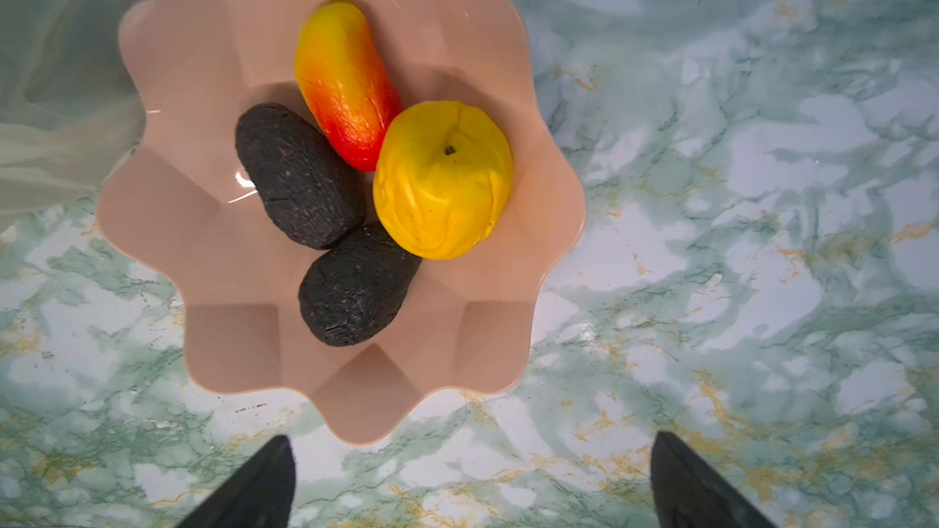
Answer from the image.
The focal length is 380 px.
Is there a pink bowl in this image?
yep
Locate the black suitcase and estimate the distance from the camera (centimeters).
no black suitcase visible
